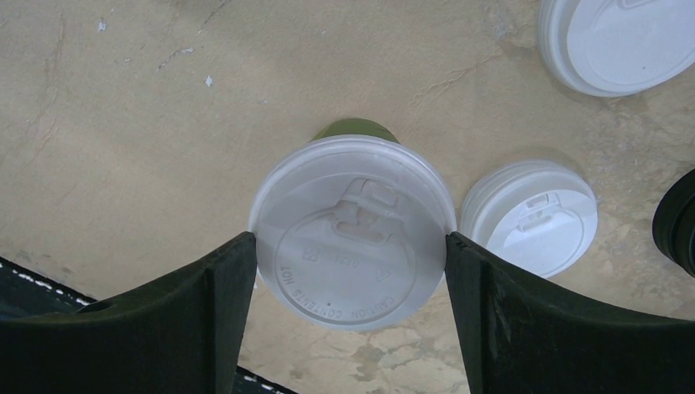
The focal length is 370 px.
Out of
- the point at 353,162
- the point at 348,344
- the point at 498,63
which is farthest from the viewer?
the point at 348,344

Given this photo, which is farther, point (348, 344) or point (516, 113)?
point (348, 344)

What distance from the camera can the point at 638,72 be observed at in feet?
0.646

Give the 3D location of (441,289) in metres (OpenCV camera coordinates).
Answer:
(0.077, 0.076, 0.296)

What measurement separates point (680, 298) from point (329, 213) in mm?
319

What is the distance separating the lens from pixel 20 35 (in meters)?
0.236

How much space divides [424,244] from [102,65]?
238 millimetres

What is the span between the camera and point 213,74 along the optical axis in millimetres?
238

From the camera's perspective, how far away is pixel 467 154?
248 mm

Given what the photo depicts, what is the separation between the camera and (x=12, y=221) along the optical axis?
0.297m

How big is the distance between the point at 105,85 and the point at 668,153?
38.0 cm

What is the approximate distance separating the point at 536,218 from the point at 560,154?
0.158 feet

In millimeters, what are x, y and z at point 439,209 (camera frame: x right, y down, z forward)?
(36, 5, 141)

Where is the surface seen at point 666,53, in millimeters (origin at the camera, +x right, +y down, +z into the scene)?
(171, -77, 191)

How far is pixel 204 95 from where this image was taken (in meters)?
0.244

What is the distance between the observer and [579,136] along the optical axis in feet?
0.779

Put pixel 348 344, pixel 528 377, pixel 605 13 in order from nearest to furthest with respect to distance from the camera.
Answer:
1. pixel 528 377
2. pixel 605 13
3. pixel 348 344

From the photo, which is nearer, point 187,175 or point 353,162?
point 353,162

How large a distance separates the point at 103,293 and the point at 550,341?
0.365 metres

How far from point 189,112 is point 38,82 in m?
0.103

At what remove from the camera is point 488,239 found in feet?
0.777

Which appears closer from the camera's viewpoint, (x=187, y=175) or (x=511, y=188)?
(x=511, y=188)

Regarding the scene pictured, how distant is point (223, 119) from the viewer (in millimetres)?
250
